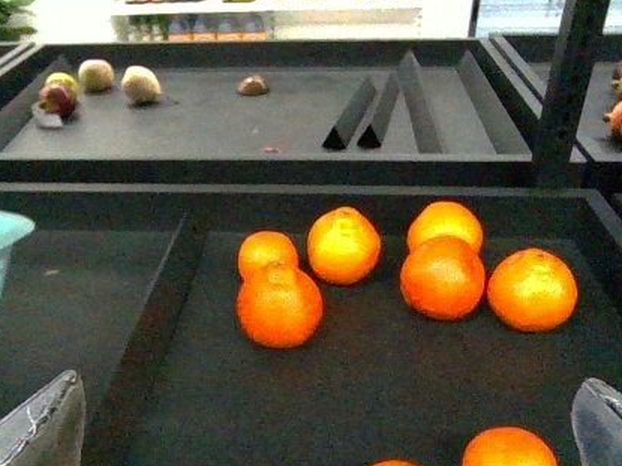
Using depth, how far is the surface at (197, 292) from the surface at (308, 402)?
Around 23.3 centimetres.
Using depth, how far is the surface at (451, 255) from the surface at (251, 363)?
Around 26.5 centimetres.
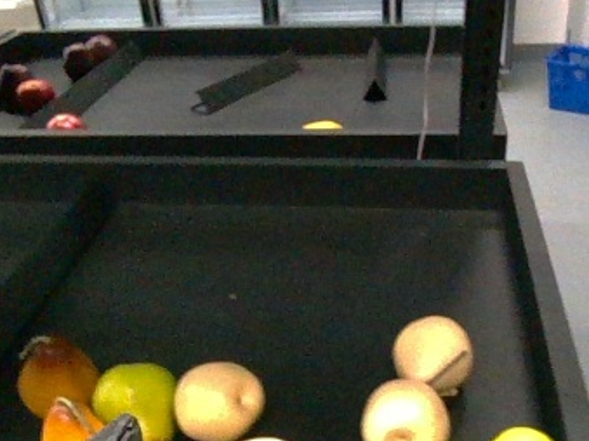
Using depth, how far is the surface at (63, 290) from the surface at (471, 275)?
Around 51.4 centimetres.
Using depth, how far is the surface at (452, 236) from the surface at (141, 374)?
Around 47.9 centimetres.
